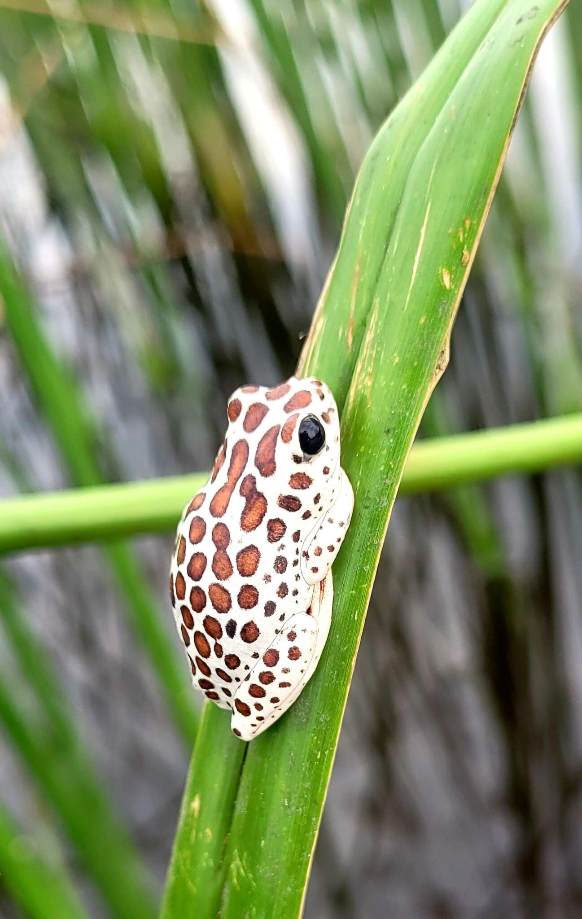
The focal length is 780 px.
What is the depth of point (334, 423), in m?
0.05
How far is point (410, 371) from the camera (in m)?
0.05
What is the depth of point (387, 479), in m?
0.05
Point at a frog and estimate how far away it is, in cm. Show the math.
Position in the image: (263, 553)
Edges: (235, 733), (291, 377)
Size in pixels = √((291 - 235)² + (733 - 377)²) = 360 px
Actual size ≈ 2.6 cm
Depth = focal length · actual size / size in pixels = 780 · 2.6 / 360 = 5.6 cm
